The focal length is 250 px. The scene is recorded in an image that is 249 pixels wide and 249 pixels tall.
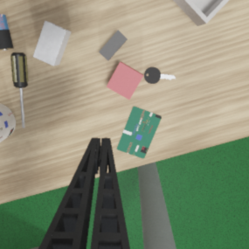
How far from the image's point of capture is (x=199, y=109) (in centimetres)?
43.4

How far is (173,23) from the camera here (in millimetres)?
394

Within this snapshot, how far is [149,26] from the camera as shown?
0.396 metres

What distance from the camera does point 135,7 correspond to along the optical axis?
388 millimetres

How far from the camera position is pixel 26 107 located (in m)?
0.437

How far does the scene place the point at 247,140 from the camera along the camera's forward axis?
135.0cm

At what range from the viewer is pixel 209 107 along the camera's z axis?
0.433m

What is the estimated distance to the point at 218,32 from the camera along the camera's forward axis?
15.62 inches
